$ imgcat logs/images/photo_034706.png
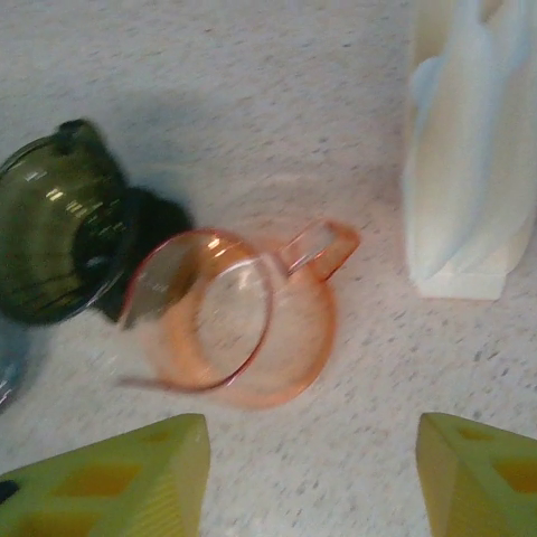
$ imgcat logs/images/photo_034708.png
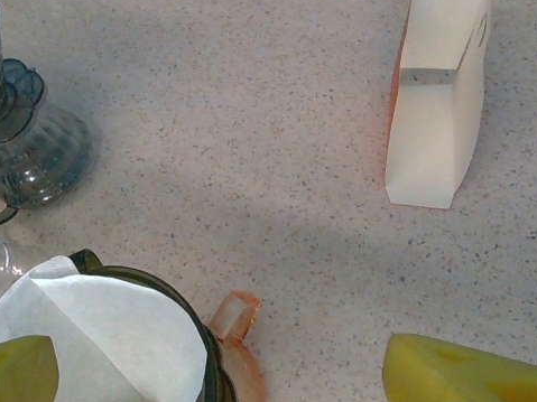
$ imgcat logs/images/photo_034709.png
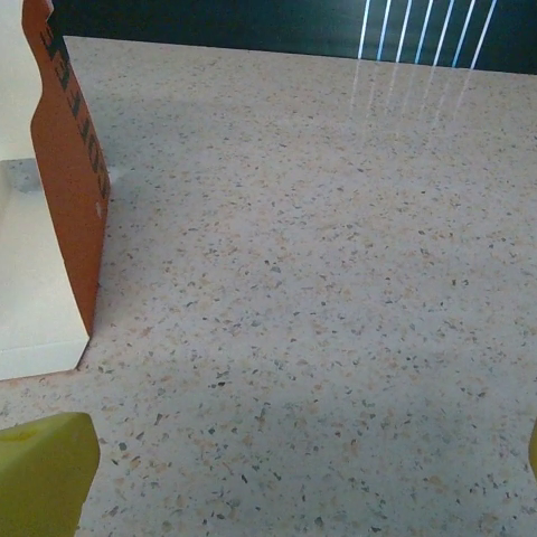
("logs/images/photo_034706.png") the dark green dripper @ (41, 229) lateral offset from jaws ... 164 millimeters to the left
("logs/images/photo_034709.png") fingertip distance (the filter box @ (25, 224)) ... 216 millimeters
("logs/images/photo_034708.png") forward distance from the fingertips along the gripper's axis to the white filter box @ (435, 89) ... 329 millimeters
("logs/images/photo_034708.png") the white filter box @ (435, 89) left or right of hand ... Right
